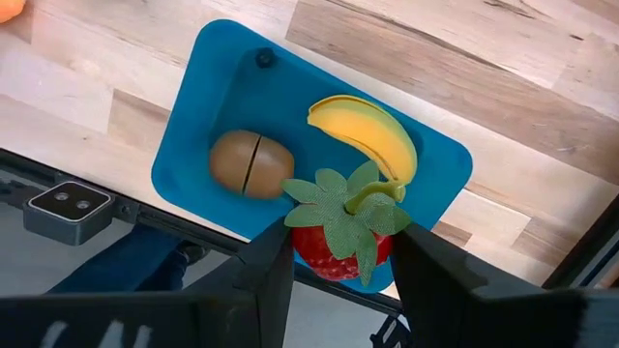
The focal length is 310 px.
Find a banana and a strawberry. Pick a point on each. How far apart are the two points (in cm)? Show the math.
Banana: pixel (344, 115), depth ≈ 22.2 cm
Strawberry: pixel (336, 270), depth ≈ 9.4 cm
Difference in the image plane ≈ 7.1 cm
Depth difference = 22.2 − 9.4 = 12.8 cm
Distance = √(difference in the image plane² + depth difference²) = √(7.1² + 12.8²) = 14.6 cm
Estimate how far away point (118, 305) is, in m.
0.035
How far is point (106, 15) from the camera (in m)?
0.240
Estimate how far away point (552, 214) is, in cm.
27.5
